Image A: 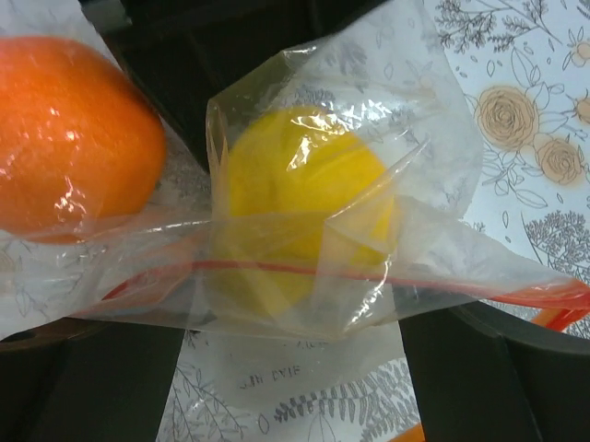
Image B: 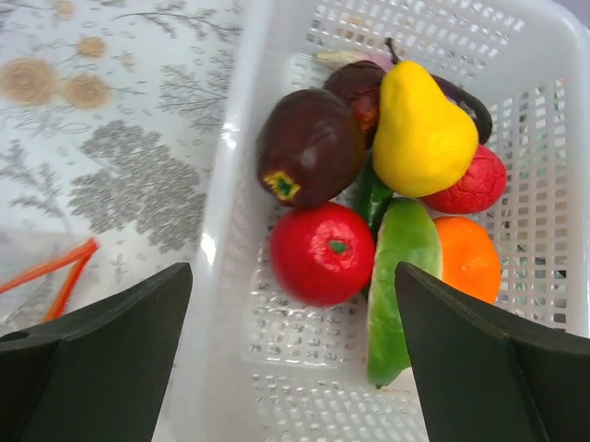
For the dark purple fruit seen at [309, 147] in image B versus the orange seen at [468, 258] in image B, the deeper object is the orange.
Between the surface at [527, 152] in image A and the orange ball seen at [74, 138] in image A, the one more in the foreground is the orange ball seen at [74, 138] in image A.
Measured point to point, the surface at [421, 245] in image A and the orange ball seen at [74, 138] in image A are 16.3cm apart.
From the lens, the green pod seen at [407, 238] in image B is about 25.0cm away.
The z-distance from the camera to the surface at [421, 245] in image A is 19.2cm.
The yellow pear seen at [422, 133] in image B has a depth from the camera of 23.1cm.
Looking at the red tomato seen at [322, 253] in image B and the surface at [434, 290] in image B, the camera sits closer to the surface at [434, 290] in image B.
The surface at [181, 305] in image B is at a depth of 13.8cm.
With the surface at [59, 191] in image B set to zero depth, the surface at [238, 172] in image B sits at -6.7cm.
